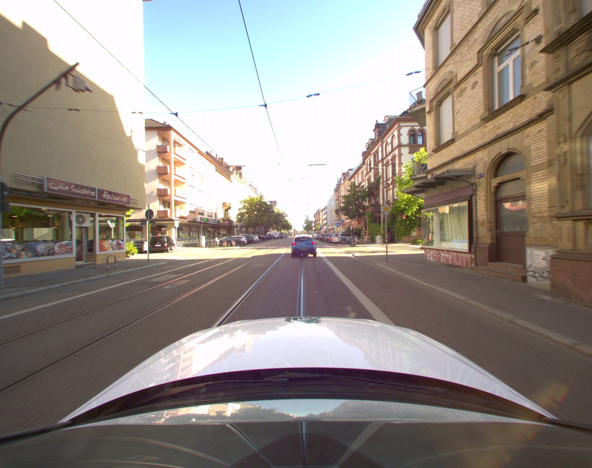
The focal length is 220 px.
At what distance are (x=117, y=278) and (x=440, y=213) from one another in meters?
15.0

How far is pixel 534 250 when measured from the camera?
231 inches

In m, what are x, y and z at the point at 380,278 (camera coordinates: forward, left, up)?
(7.44, -2.71, -1.51)

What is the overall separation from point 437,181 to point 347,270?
19.6ft

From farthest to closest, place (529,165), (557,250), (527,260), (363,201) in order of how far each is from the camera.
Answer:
1. (363,201)
2. (529,165)
3. (527,260)
4. (557,250)

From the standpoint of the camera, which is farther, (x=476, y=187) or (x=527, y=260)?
(x=476, y=187)

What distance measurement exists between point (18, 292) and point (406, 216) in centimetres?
3106

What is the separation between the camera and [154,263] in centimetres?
1301

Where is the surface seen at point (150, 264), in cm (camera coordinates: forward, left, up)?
(1255, 848, -178)

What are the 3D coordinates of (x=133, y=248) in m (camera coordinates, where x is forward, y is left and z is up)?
(17.82, 13.36, -1.25)

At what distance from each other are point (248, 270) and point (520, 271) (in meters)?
9.32

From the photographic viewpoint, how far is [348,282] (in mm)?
6880

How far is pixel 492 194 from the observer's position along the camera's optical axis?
7903 millimetres

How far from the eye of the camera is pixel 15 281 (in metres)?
7.88

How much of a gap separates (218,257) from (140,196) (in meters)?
6.25

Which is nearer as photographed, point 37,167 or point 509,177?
point 509,177

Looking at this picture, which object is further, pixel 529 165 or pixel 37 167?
pixel 37 167

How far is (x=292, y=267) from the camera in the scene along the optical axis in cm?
1044

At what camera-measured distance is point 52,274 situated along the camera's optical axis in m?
9.39

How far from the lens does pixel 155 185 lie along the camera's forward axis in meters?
28.9

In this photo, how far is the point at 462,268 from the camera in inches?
344

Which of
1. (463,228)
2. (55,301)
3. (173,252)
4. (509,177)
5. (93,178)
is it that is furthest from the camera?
(173,252)

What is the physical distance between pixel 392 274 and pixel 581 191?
503 centimetres
